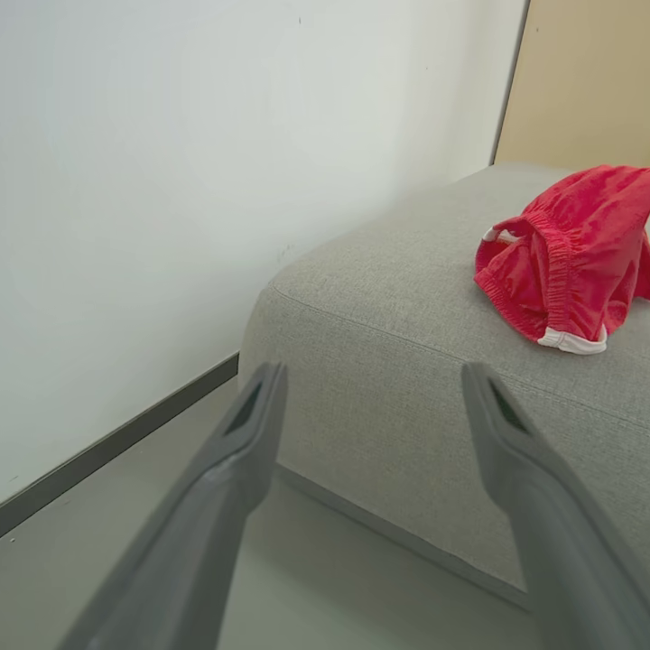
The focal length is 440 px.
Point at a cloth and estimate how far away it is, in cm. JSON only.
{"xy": [566, 258], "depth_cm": 35.3}
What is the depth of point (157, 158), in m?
0.587
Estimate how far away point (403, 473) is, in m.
0.454
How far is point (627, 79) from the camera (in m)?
1.631
